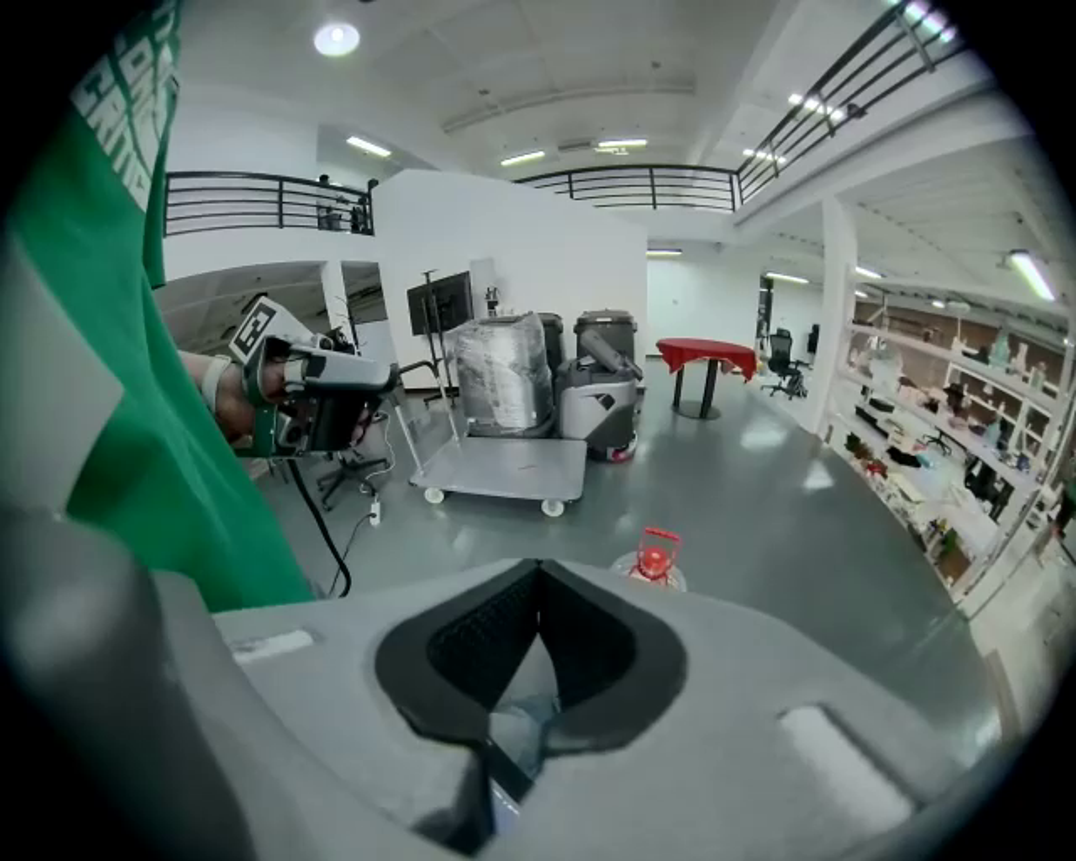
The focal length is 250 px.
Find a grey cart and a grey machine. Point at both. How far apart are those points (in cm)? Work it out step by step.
Grey cart: pixel (543, 471), depth: about 152.3 cm
Grey machine: pixel (596, 384), depth: about 163.4 cm
Difference across the image: about 65.7 cm
Depth difference = 163.4 - 152.3 = 11.1 cm
Total distance = sqrt(difference across the image^2 + depth difference^2) = sqrt(65.7^2 + 11.1^2) = 66.6 cm
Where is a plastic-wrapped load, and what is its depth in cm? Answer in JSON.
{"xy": [506, 384], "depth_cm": 185.7}
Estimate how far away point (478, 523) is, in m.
1.429
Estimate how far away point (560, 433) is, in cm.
193.1
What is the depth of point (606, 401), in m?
1.658
